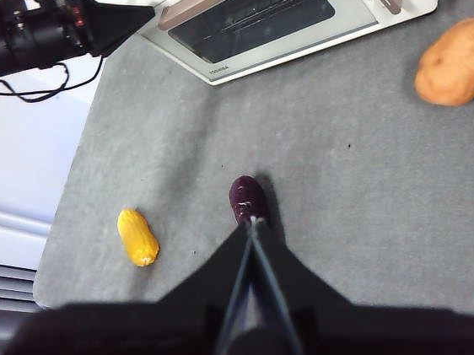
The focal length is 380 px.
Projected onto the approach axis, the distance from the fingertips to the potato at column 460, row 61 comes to 24.4 centimeters.
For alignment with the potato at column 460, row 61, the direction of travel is right.
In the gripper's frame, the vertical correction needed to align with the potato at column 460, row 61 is 2.6 centimeters up.
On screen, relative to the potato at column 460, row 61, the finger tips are lower.
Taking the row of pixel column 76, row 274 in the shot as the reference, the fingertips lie above it.
